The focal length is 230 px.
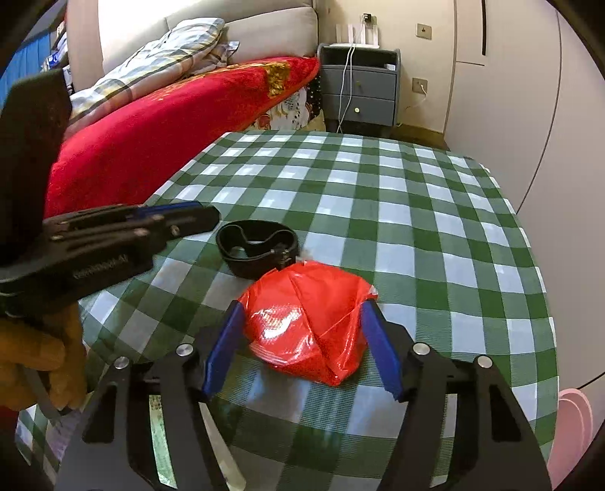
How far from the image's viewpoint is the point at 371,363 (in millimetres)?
123

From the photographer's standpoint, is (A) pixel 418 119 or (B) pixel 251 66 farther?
(A) pixel 418 119

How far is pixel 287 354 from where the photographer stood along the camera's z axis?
0.104 metres

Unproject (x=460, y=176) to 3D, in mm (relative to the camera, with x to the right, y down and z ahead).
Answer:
(224, -101, 259)

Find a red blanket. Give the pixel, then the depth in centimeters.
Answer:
(170, 125), 27.9 centimeters

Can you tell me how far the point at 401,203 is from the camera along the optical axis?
221 millimetres

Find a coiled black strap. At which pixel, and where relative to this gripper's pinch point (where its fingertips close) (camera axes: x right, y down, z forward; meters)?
[255,246], offset (-0.035, -0.038, 0.041)

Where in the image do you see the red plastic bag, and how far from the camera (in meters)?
(308,325), 0.109 meters

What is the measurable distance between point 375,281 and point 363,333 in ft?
0.203

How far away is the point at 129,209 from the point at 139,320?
89mm

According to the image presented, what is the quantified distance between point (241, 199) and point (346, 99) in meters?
0.853

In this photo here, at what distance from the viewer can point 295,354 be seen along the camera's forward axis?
0.339 feet

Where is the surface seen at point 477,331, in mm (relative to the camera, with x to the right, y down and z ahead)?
(126, 60, 124)

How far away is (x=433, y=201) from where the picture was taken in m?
0.222

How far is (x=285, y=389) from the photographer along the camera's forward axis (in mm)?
116

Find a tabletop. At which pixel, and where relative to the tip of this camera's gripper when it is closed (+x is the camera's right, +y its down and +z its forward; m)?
[435, 212], offset (0.138, -0.074, 0.081)

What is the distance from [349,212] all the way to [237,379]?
17.2 cm

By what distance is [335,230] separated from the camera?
201 millimetres

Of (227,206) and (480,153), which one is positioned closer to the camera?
(227,206)

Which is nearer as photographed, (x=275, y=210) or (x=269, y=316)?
(x=269, y=316)

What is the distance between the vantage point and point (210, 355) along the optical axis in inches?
2.82
